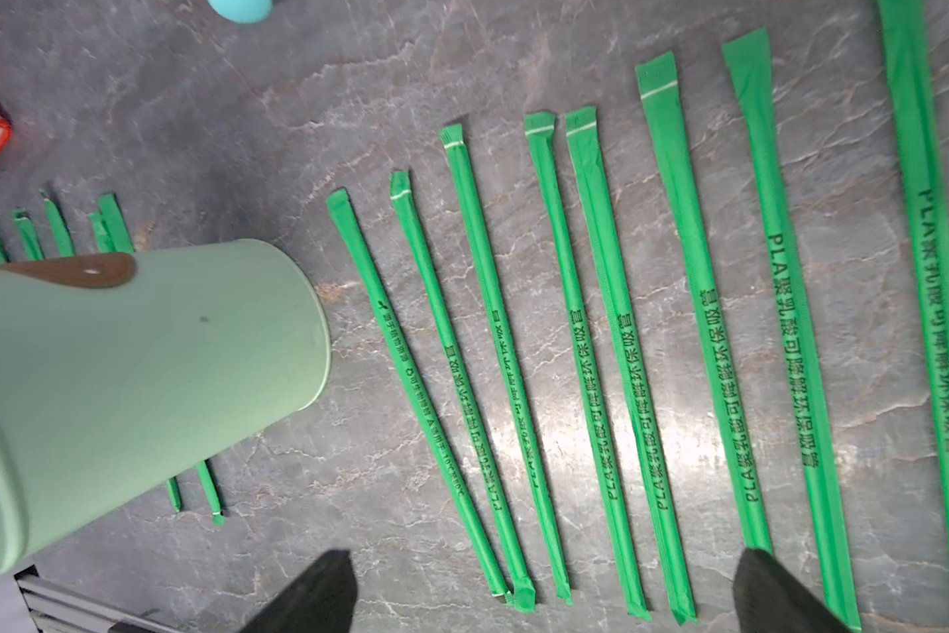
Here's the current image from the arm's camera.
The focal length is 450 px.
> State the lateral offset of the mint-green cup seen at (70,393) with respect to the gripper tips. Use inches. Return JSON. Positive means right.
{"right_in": -6.7}
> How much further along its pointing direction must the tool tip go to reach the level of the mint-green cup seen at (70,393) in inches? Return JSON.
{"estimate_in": 2.7}
